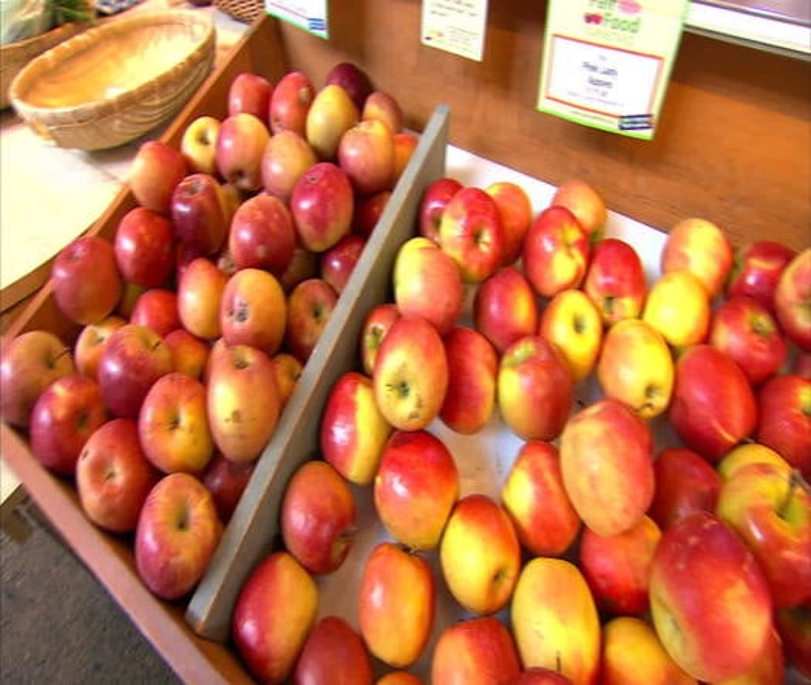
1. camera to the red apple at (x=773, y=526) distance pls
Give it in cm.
45.8 centimetres
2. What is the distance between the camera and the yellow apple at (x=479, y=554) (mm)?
504 millimetres
